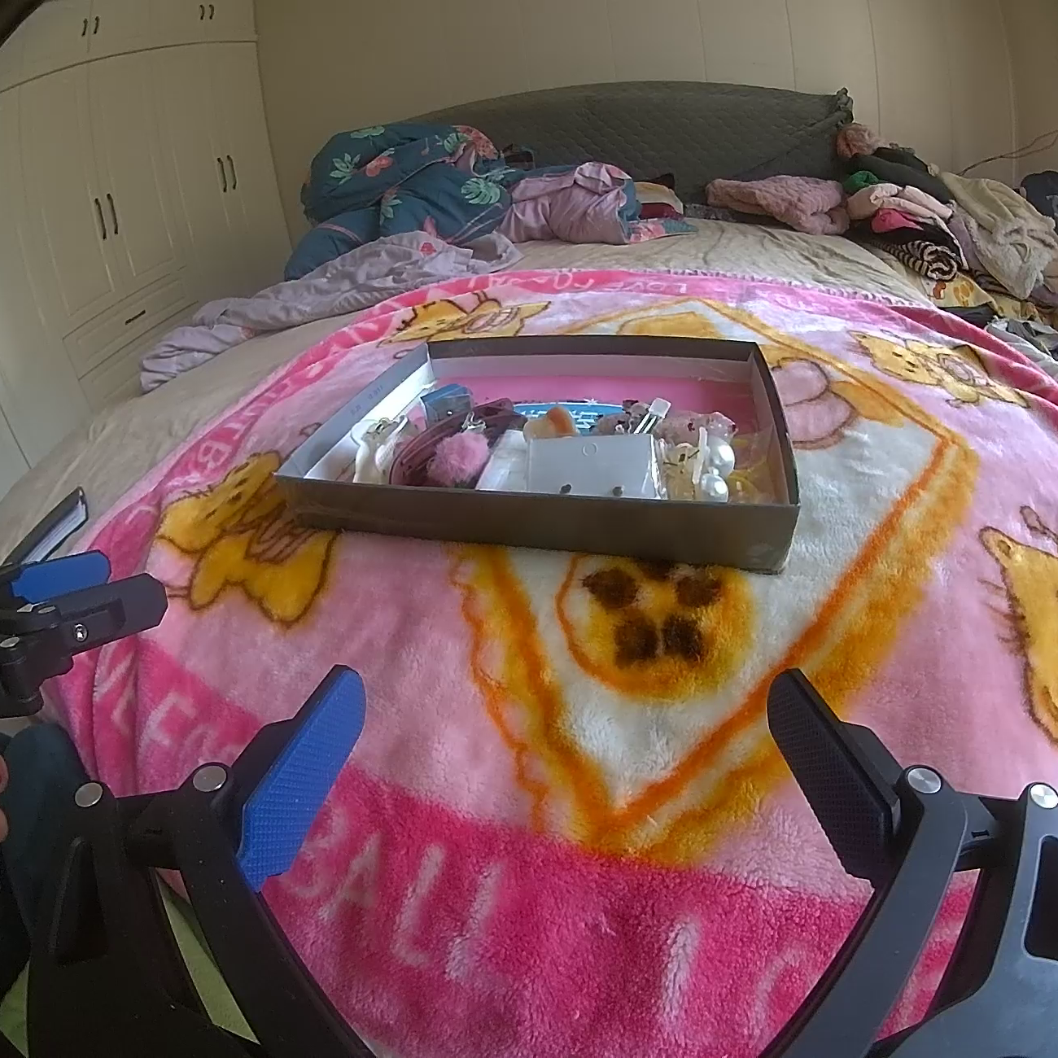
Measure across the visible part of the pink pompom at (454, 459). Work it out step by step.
True size: about 3.4 cm
Opposite edges: (430, 459), (487, 459)
Size in the image = 487 - 430 = 57 px
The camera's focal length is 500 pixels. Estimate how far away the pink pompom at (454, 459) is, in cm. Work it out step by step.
Distance from the camera = focal length * true size / size in the image = 500 * 3.4 / 57 = 29.8 cm
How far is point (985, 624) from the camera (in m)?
0.182
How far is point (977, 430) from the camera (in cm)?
32.1
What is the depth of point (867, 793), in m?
0.063
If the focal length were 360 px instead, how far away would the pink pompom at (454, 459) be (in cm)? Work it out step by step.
Distance from the camera = focal length * true size / size in the image = 360 * 3.4 / 57 = 21.5 cm
